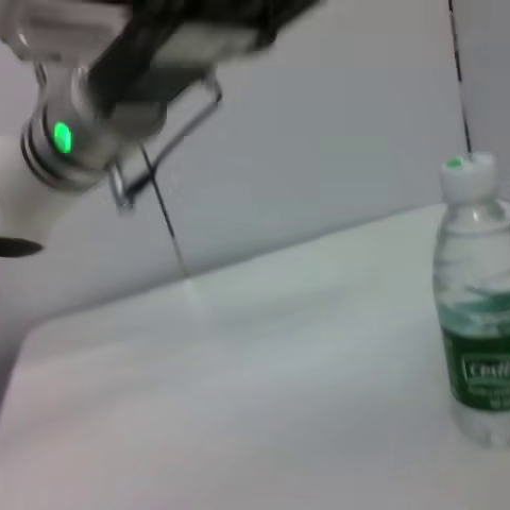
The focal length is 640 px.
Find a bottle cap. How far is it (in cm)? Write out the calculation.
Pixel: (466, 175)
Endpoints: (441, 183), (496, 174)
Apparent span = √((496 − 441)² + (183 − 174)²) = 56 px
Real span ≈ 3.1 cm
Distance from the camera = focal length × real span / apparent span = 640 × 3.1 / 56 = 35.4 cm
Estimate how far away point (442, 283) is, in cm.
38.8
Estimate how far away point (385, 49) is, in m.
0.781
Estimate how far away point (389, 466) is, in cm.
41.1
